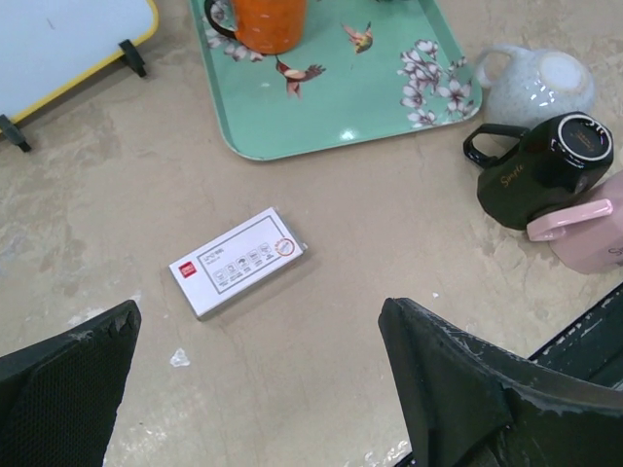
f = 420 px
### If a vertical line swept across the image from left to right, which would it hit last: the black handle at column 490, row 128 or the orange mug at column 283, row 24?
The black handle.

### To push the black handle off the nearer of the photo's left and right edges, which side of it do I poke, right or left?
Left.

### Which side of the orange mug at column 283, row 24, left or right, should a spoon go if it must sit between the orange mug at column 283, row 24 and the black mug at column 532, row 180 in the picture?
Right.

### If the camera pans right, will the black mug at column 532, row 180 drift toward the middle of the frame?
Yes.

